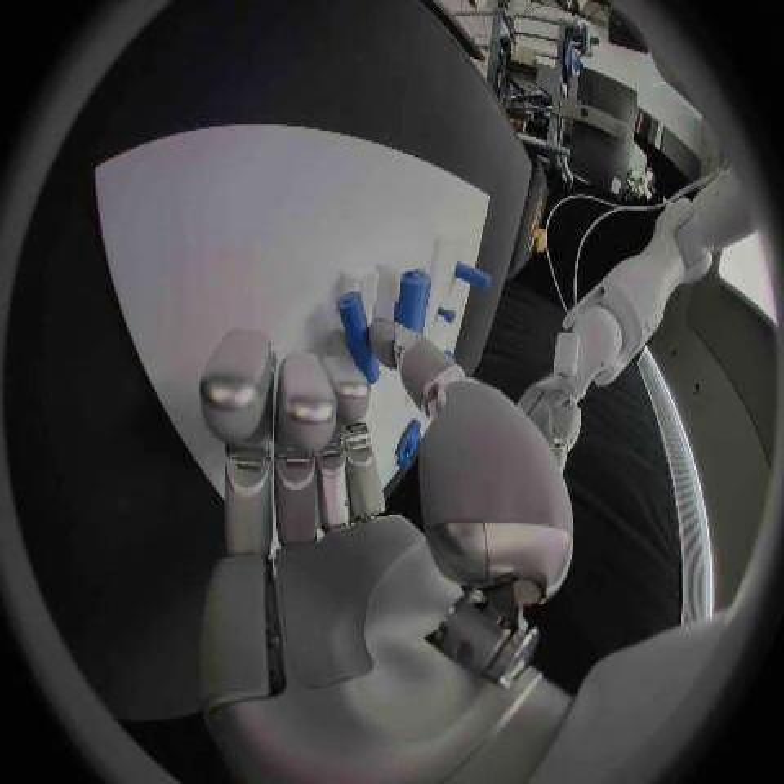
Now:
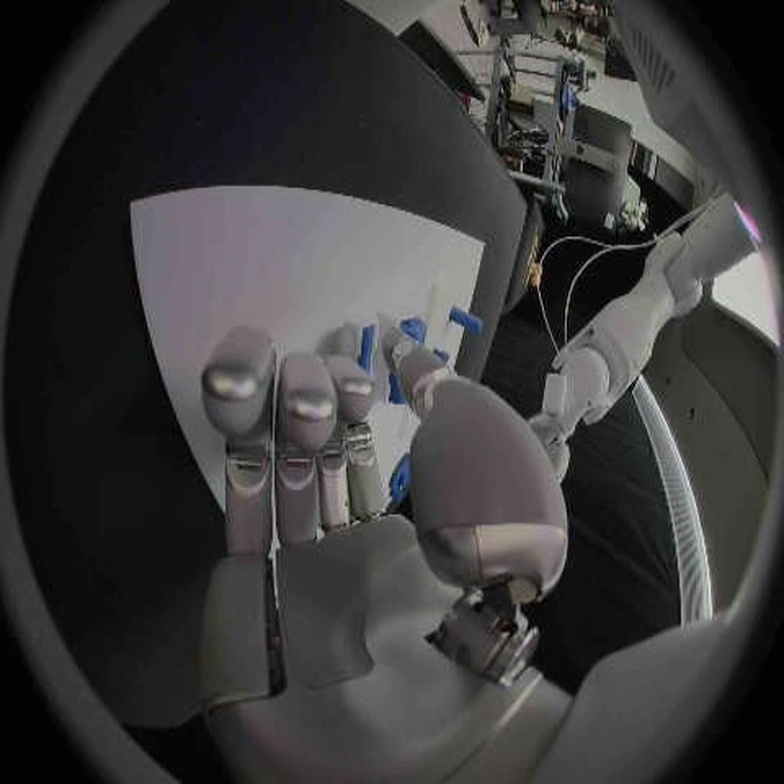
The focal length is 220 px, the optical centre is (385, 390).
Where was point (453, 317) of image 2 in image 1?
[458, 274]
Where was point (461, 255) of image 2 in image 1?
[467, 207]
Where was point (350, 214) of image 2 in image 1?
[347, 155]
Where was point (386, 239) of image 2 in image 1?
[387, 183]
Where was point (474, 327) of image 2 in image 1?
[481, 283]
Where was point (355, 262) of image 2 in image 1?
[354, 206]
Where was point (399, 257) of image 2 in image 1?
[402, 204]
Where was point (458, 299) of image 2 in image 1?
[463, 255]
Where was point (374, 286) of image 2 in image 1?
[376, 234]
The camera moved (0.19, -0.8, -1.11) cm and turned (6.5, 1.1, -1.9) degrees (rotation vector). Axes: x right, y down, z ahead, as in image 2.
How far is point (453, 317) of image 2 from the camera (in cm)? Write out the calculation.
Match in image 1: (458, 274)
Lens distortion: too large to triangulate
Depth: about 26.9 cm
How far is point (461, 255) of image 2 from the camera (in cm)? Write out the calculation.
Match in image 1: (467, 207)
Lens distortion: too large to triangulate
Depth: about 24.8 cm
